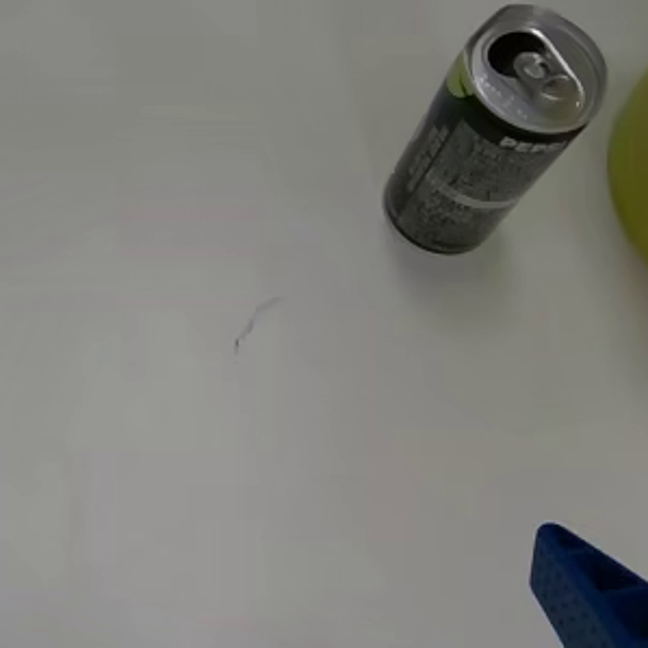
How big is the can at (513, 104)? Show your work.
Actual size ≈ 11.0 cm
Edges: (418, 248), (569, 21)
Size in the image = sqrt((569 - 418)^2 + (248 - 21)^2) = 273 px
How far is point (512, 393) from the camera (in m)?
0.358
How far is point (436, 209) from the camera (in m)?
0.344
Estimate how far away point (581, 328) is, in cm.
37.3
